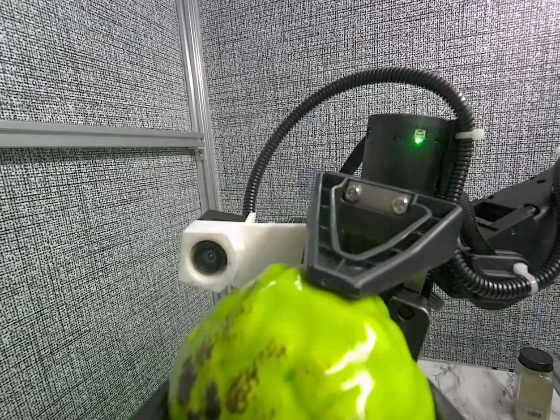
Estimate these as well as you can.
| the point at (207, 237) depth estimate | 15.2 centimeters. |
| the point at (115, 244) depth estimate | 54.0 centimeters. |
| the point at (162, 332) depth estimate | 64.3 centimeters. |
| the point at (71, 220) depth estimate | 47.2 centimeters. |
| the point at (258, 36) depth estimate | 67.9 centimeters. |
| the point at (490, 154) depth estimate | 55.7 centimeters. |
